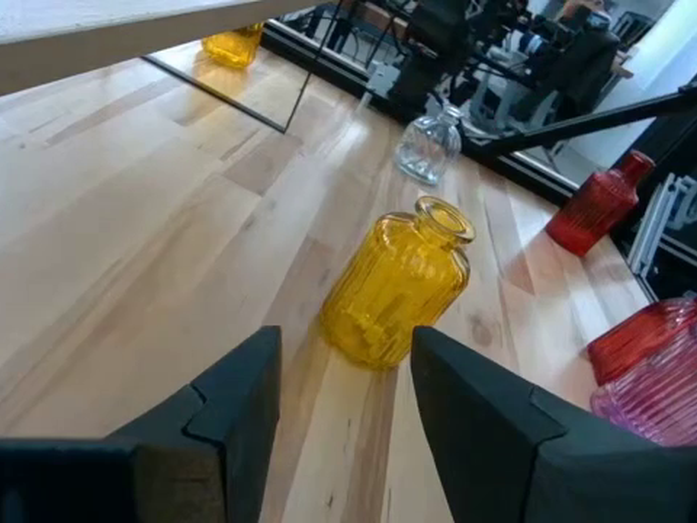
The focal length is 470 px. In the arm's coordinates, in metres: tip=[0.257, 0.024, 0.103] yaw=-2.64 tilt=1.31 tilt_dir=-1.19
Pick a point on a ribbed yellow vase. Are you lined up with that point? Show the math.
Ribbed yellow vase: at (401, 284)
Where the gripper would land if lowered straight down: below the image
Gap right in the image ≈ 0.064 m
Gap up in the image ≈ 0.119 m
Image right, in the arm's axes = (cos(yaw), sin(yaw)) = (cos(-2.64), sin(-2.64)) = (-0.877, -0.481)
Image up, in the arm's axes = (-sin(yaw), cos(yaw)) = (0.481, -0.877)
Move = gap right × image right + gap up × image up = 0.064 × (-0.877, -0.481) + 0.119 × (0.481, -0.877) = (0.001, -0.135) m
Target = tip + move = (0.257, 0.024) + (0.001, -0.135) = (0.258, -0.111) m
Distance to move = √(0.001² + (-0.135)²) = 0.135 m
Lined up (within 0.02 m)? 0.135 ≥ 0.02, so no
